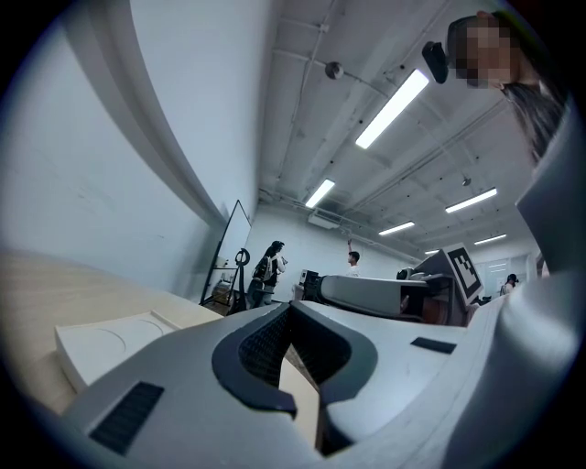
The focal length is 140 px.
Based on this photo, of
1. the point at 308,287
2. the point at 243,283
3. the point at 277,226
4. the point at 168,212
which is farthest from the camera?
the point at 277,226

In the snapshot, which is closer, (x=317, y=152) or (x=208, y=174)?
(x=208, y=174)

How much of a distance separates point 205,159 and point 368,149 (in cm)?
260.2

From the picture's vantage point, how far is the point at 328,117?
69.46 inches

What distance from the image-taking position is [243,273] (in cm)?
126.5

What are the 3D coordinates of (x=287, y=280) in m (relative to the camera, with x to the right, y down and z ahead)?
(-0.073, 1.559, 4.181)

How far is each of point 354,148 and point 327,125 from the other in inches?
27.42

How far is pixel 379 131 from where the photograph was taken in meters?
1.33

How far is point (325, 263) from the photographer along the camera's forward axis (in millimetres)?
4490

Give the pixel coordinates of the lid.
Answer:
(106, 342)

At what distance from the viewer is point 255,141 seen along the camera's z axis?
1.91m

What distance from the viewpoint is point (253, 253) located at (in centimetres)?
410.8

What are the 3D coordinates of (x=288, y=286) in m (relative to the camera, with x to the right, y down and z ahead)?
(-0.044, 1.737, 4.166)

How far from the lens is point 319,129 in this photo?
6.575ft

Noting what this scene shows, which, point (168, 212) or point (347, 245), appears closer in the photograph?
point (168, 212)

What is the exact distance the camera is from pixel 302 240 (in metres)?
4.51

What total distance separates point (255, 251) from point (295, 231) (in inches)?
55.78

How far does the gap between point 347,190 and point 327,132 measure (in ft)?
5.70
